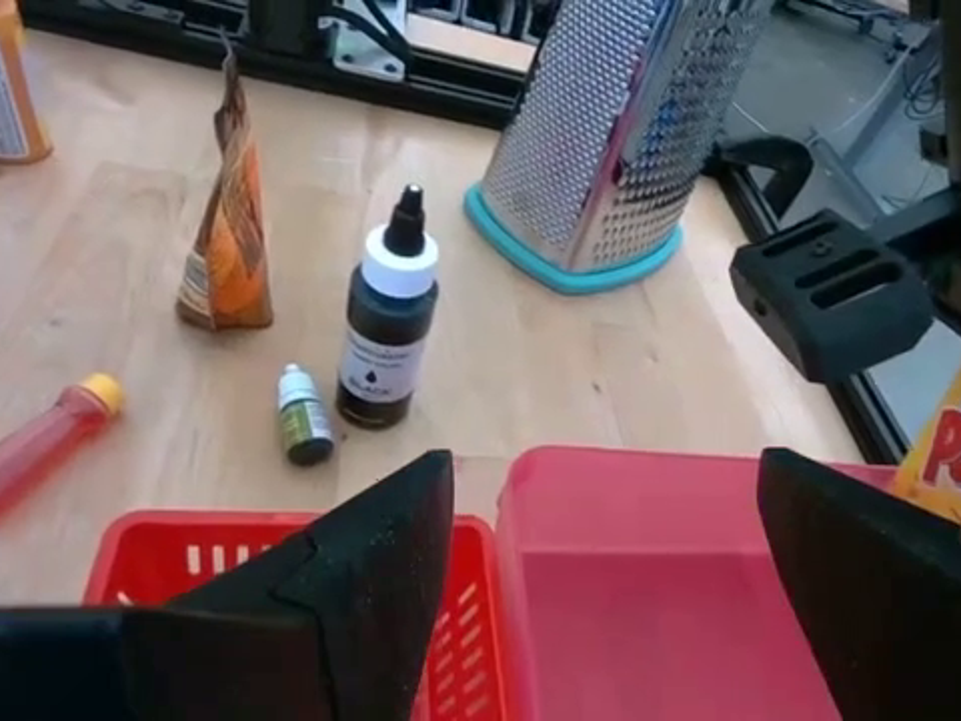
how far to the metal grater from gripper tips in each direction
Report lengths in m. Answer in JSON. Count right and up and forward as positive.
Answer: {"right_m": 0.033, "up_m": 0.047, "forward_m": 0.276}
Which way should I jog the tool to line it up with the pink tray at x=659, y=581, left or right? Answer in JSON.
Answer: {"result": "right"}
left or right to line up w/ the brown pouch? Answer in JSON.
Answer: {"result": "left"}
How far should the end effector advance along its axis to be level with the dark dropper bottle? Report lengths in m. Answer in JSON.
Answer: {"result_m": 0.143}
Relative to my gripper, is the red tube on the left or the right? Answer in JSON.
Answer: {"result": "left"}
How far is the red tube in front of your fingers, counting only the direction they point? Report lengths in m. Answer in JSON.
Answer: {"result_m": 0.108}
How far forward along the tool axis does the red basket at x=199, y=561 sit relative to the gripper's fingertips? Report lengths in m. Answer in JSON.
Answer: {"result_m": 0.069}
